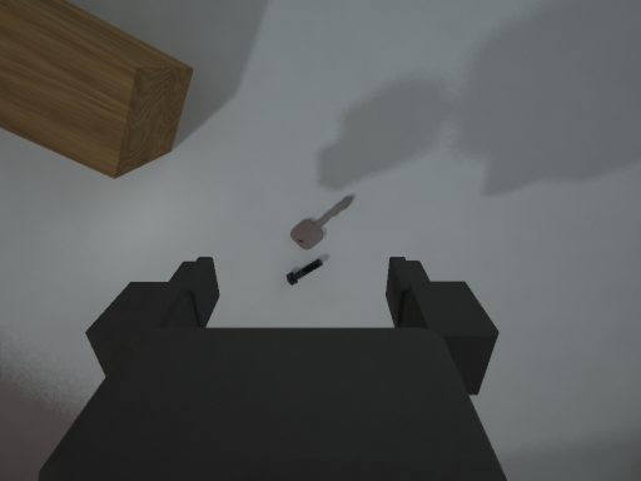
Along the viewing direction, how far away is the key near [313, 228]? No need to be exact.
23cm
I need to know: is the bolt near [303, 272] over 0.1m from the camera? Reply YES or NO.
YES
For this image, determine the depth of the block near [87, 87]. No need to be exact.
14cm
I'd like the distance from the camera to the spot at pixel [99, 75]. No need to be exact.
14cm
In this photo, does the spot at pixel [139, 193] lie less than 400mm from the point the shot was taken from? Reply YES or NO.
YES
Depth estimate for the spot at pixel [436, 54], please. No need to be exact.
18cm
